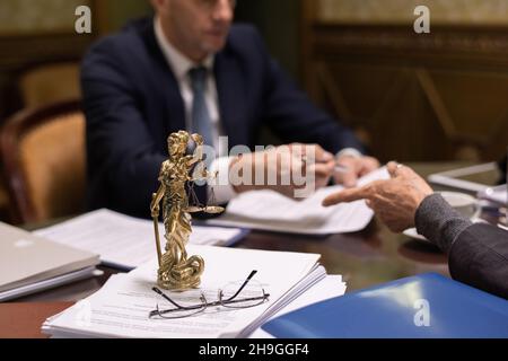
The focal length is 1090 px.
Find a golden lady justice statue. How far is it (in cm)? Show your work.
Pixel: (178, 212)
Edge pixels: (175, 289), (183, 131)
Span in pixels = sqrt((183 - 175)**2 + (289 - 131)**2) = 158 px
True span ~ 19.1 cm
Depth = focal length * true span / span in pixels = 1090 * 19.1 / 158 = 131.8 cm
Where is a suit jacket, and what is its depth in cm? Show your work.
Pixel: (158, 109)
Edge pixels: (88, 123), (305, 96)
Span in pixels = sqrt((305 - 88)**2 + (123 - 96)**2) = 219 px
True span ~ 45.7 cm
Depth = focal length * true span / span in pixels = 1090 * 45.7 / 219 = 227.5 cm
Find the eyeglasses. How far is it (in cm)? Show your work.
Pixel: (225, 299)
Edge pixels: (149, 313), (263, 290)
Span in pixels = sqrt((263 - 149)**2 + (313 - 290)**2) = 116 px
True span ~ 14.0 cm
Depth = focal length * true span / span in pixels = 1090 * 14.0 / 116 = 131.6 cm
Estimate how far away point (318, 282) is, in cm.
140.5
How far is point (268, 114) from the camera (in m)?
2.628
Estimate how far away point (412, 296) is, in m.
1.310
